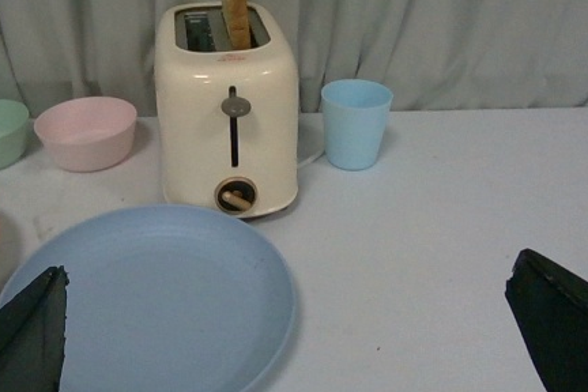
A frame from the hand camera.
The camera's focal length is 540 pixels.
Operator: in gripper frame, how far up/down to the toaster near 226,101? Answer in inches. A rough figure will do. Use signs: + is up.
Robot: -5
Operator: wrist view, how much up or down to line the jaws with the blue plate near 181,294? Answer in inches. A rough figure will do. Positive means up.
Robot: -10
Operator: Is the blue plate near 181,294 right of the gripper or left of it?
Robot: left
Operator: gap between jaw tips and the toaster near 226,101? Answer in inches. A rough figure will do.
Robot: 14
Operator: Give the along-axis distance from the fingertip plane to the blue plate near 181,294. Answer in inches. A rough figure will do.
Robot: 10
